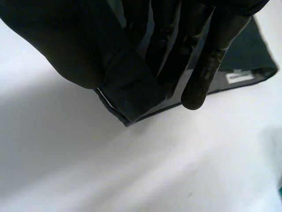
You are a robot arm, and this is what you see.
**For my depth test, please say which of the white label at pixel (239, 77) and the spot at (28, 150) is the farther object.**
the white label at pixel (239, 77)

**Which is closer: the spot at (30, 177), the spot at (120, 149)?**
the spot at (30, 177)

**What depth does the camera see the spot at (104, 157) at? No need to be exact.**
17cm

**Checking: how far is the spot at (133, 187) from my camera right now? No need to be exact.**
18cm

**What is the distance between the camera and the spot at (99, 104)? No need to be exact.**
18cm

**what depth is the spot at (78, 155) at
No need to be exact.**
16cm

